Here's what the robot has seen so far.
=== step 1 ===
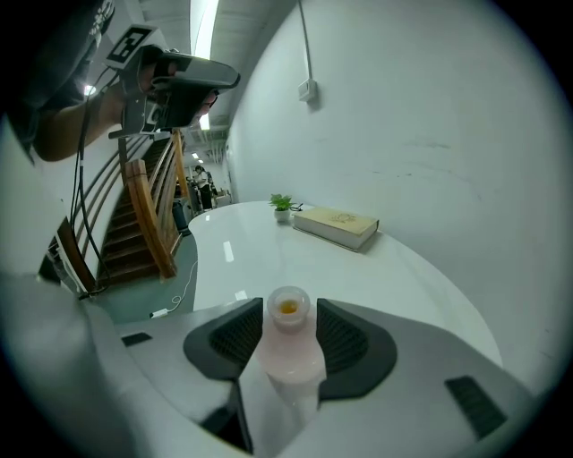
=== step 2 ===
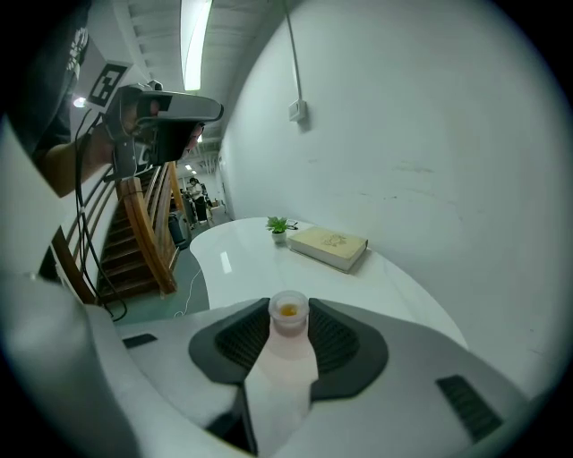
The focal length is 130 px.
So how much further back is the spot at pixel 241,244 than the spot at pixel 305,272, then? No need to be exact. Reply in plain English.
Something like 20 centimeters.
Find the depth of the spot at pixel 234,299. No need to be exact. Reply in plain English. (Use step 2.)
Around 27 centimeters.
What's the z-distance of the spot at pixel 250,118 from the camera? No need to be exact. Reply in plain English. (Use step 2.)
It's 109 centimeters away.
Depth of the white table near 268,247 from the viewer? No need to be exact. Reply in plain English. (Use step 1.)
Somewhere near 33 centimeters.
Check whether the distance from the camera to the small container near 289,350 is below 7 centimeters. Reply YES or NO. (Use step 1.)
NO
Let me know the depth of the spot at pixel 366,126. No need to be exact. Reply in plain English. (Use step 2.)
Roughly 34 centimeters from the viewpoint.
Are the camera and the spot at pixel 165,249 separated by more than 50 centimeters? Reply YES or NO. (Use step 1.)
YES
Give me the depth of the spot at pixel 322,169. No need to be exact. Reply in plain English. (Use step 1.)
About 59 centimeters.
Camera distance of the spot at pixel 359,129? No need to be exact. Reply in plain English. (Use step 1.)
Around 37 centimeters.
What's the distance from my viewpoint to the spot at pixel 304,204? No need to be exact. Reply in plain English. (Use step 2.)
Depth: 76 centimeters.
